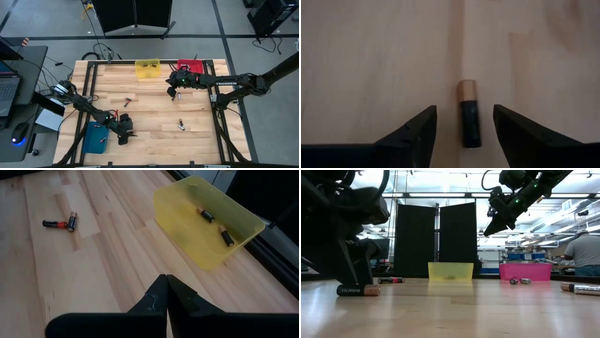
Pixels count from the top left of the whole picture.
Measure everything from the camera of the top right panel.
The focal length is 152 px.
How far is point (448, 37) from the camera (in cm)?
13.4
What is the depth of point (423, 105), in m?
0.11
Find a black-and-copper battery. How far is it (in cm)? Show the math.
Location: (468, 113)
Edges: (465, 79), (471, 148)
Span in the image = √((471 − 465)² + (148 − 79)²) = 69 px
True span ≈ 4.8 cm
Distance = focal length × true span / span in the image = 152 × 4.8 / 69 = 10.6 cm
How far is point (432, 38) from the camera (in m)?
0.13
